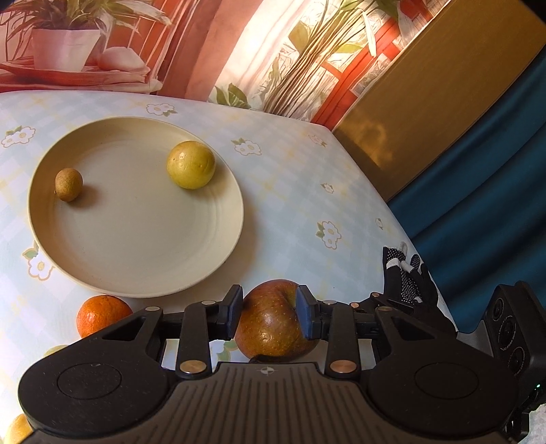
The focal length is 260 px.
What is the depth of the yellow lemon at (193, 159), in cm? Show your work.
True span ≈ 4.4 cm
Opposite edges: (177, 184), (204, 144)
Apparent span = sqrt((204 - 177)^2 + (184 - 144)^2) = 48 px
Distance from the camera = focal length * true span / apparent span = 260 * 4.4 / 48 = 23.8 cm
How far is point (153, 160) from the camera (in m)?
0.24
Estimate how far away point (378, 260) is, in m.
0.35
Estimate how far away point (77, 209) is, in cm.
17.2
